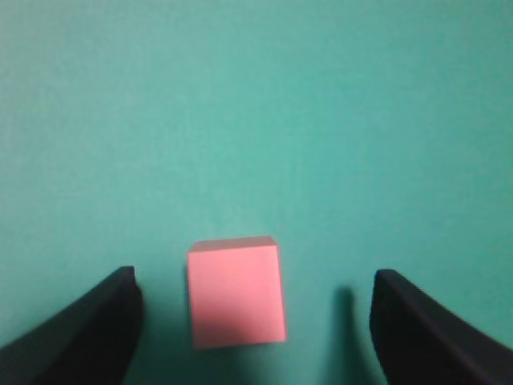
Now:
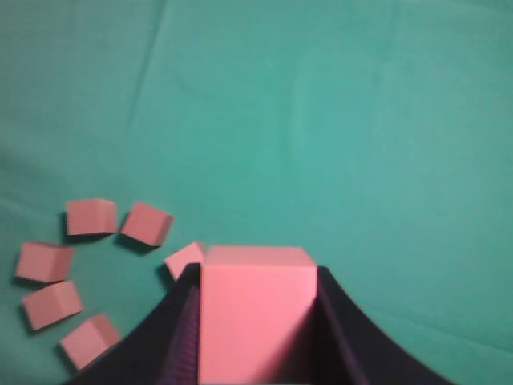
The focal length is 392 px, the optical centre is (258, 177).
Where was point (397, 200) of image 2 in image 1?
[100, 259]
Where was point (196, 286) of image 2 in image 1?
on the gripper
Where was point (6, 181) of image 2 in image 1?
out of view
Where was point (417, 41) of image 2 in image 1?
out of view
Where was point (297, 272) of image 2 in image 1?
moved
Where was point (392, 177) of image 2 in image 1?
[72, 209]
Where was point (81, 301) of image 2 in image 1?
out of view
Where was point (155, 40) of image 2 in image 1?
out of view
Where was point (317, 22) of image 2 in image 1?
out of view
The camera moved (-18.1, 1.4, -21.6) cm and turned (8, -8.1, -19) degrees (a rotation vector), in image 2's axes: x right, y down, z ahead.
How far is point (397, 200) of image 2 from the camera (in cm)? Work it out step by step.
Match in image 1: (100, 259)
Lens distortion: small
Without the rotation = (100, 259) rotated by (-8, 8.1, 19) degrees = (131, 265)
Shift in x = 131 − 397 = -266 px
Pixels from centre = 131 − 258 = -127 px
Depth = (focal length × move right − pixels from centre × move ahead) ÷ shift = (392 × (-18.1) − (-127) × (-21.6)) ÷ (-266) = (-7095.2 − 2743.2) ÷ (-266) = -9838.4 ÷ (-266) = 37.0 cm
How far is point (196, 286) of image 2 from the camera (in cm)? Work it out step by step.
Match in image 1: it moves with the camera, so can't triangulate
Depth by eye ≈ 10.2 cm
